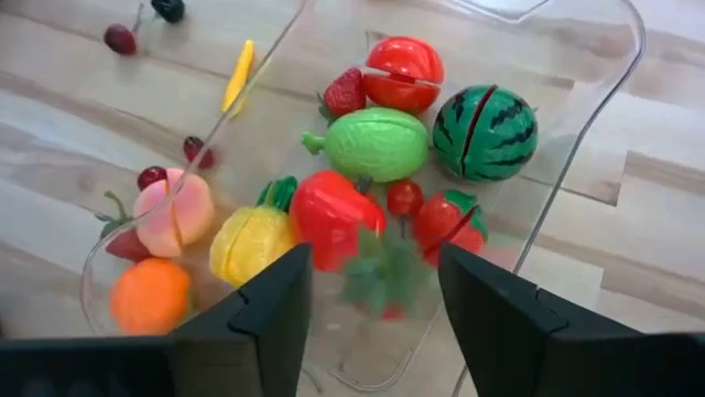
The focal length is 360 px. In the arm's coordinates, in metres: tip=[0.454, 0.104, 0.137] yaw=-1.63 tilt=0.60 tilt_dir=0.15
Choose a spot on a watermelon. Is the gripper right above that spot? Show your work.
Watermelon: at (484, 131)
Where the gripper would land: (396, 269)
Gap right in the picture ≈ 0.053 m
Gap up in the picture ≈ 0.075 m
Picture right, in the arm's axes = (cos(yaw), sin(yaw)) = (cos(-1.63), sin(-1.63)) = (-0.059, -0.998)
Picture up, in the arm's axes = (-sin(yaw), cos(yaw)) = (0.998, -0.059)
Move = gap right * picture right + gap up * picture up = 0.053 * (-0.059, -0.998) + 0.075 * (0.998, -0.059) = (0.072, -0.057) m
Goal = tip + move = (0.454, 0.104) + (0.072, -0.057) = (0.526, 0.047) m
Distance to move = sqrt(0.072^2 + (-0.057)^2) = 0.092 m
Lined up (within 0.02 m)? 0.092 >= 0.02, so no
